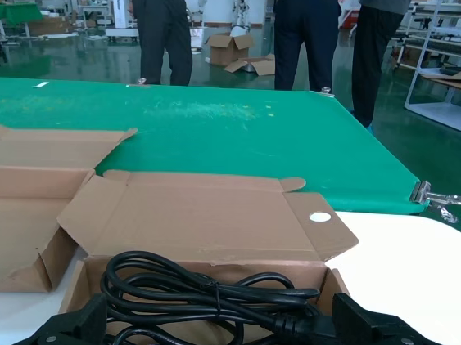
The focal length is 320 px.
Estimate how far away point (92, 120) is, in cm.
71.5
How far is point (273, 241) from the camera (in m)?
0.347
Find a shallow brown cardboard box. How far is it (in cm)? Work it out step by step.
Pixel: (228, 227)
Edges: (77, 241), (356, 241)
Size in pixels = 356 - 77 = 279 px
True size ≈ 29.2 cm
Distance = focal length · true size / size in pixels = 320 · 29.2 / 279 = 33.5 cm
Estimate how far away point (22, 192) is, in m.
0.472
